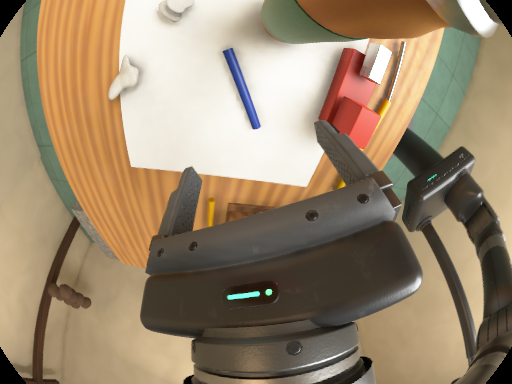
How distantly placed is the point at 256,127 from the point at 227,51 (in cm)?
13.4

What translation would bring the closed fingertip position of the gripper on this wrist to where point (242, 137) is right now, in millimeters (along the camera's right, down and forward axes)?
(-22, -63, 159)

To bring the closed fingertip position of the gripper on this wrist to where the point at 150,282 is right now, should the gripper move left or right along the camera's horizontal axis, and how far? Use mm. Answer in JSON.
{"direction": "left", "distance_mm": 45}

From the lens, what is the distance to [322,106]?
274 mm

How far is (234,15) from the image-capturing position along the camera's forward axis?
16.5 cm

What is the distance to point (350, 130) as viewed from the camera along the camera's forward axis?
0.22m

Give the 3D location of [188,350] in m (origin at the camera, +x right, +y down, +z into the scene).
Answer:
(-0.777, 1.825, 1.402)

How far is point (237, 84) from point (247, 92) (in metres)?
0.02

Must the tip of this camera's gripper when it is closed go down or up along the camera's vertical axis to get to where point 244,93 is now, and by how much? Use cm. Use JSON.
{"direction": "up", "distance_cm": 11.5}

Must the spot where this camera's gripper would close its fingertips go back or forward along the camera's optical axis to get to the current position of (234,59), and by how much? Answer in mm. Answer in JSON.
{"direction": "forward", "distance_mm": 57}

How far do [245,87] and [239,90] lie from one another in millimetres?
10

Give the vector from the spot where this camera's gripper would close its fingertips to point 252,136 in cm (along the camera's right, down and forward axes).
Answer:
(-0.4, -6.5, 15.9)

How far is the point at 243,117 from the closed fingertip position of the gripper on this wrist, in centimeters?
16.2

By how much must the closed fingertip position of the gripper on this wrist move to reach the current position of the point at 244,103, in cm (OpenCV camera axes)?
(-1.6, -10.4, 10.7)

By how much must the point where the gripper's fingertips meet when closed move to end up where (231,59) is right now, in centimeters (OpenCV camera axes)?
(-3.3, -15.5, 5.6)

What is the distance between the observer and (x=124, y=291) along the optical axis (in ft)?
5.45

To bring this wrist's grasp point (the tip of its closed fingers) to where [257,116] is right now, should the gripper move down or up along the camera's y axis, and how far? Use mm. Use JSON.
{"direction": "up", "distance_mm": 91}

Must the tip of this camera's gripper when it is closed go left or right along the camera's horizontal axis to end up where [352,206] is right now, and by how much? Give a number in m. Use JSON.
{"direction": "right", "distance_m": 0.037}

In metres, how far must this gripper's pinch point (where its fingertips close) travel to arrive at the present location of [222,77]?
0.17

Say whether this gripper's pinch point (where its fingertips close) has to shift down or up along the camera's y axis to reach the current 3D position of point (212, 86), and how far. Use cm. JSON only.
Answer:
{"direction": "up", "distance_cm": 13.0}
